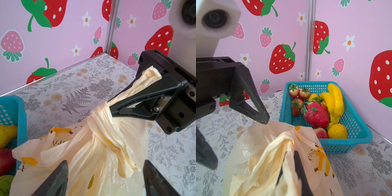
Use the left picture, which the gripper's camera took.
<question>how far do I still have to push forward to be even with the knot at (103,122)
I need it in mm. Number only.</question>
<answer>33</answer>
